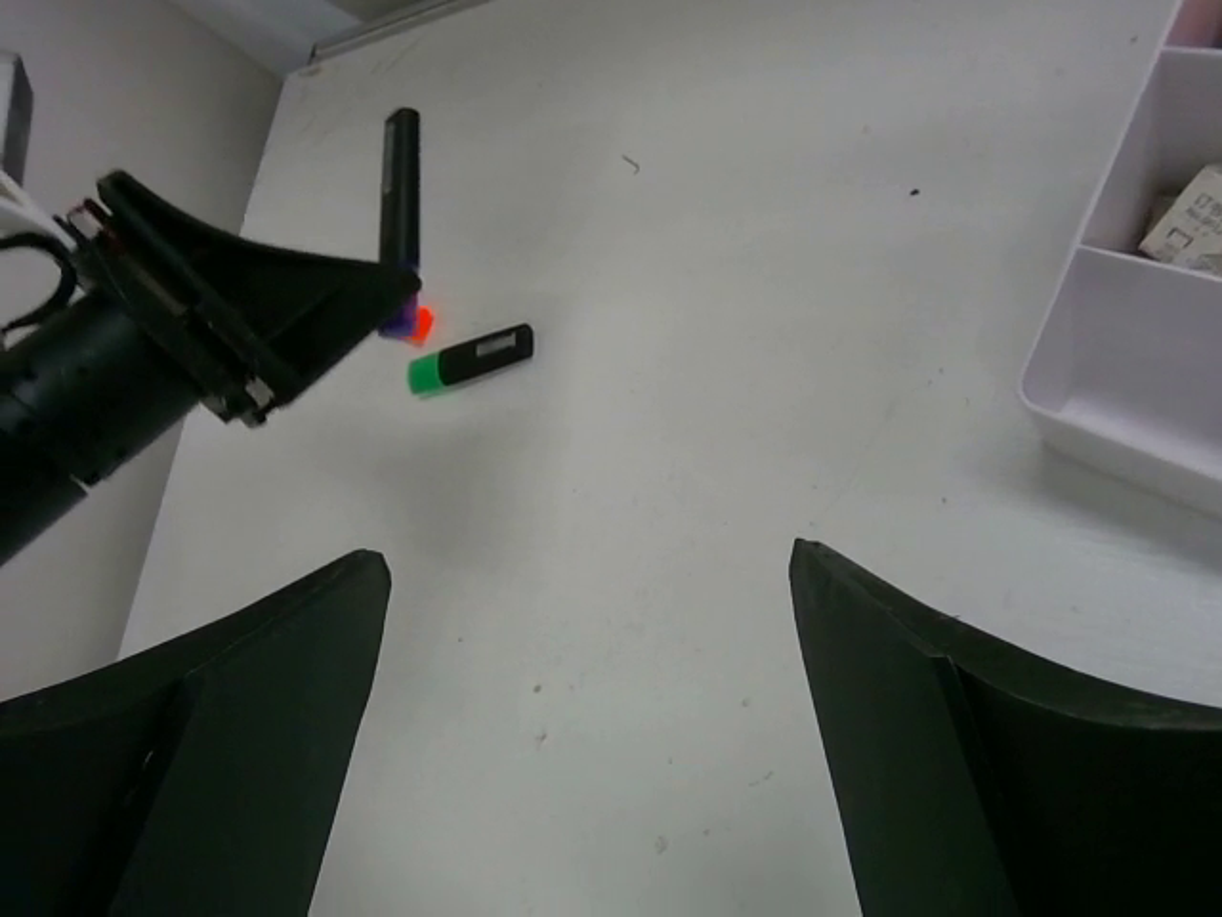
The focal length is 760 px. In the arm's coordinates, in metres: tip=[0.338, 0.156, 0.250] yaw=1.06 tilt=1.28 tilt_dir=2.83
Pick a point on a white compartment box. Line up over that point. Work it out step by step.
White compartment box: at (1121, 377)
Spot straight below the gripper: (903, 651)
Gap right in the image ≈ 0.100 m
Gap up in the image ≈ 0.096 m
Image right, in the arm's axes = (cos(yaw), sin(yaw)) = (cos(1.06), sin(1.06)) = (0.489, 0.872)
Image up, in the arm's axes = (-sin(yaw), cos(yaw)) = (-0.872, 0.489)
Move = gap right · image right + gap up · image up = 0.100 · (0.489, 0.872) + 0.096 · (-0.872, 0.489) = (-0.035, 0.134) m
New position = tip + move = (0.338, 0.156) + (-0.035, 0.134) = (0.303, 0.290) m
Distance to move = √((-0.035)² + 0.134²) = 0.138 m
Already lined up (within 0.02 m)? 0.138 ≥ 0.02, so no
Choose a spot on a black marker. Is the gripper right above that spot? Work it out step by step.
Black marker: at (485, 354)
Spot straight below the gripper: (903, 651)
Gap right in the image ≈ -0.232 m
Gap up in the image ≈ 0.205 m
Image right, in the arm's axes = (cos(yaw), sin(yaw)) = (cos(1.06), sin(1.06)) = (0.489, 0.872)
Image up, in the arm's axes = (-sin(yaw), cos(yaw)) = (-0.872, 0.489)
Move = gap right · image right + gap up · image up = -0.232 · (0.489, 0.872) + 0.205 · (-0.872, 0.489) = (-0.292, -0.102) m
New position = tip + move = (0.338, 0.156) + (-0.292, -0.102) = (0.046, 0.054) m
Distance to move = √((-0.292)² + (-0.102)²) = 0.309 m
Lined up (within 0.02 m)? 0.309 ≥ 0.02, so no
